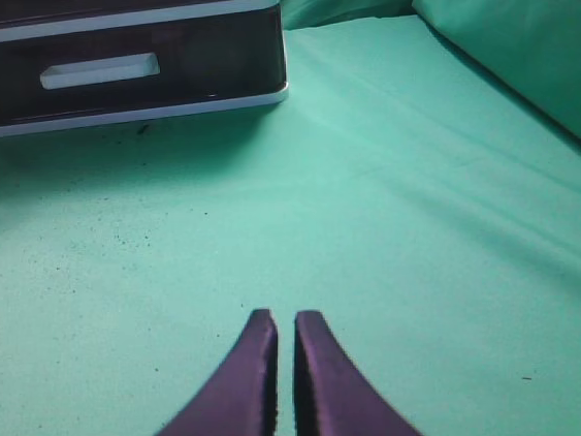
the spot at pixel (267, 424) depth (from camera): 9 cm.
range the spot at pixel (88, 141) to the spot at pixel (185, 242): 19 cm.
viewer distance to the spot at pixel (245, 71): 46 cm.
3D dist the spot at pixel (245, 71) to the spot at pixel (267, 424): 41 cm.
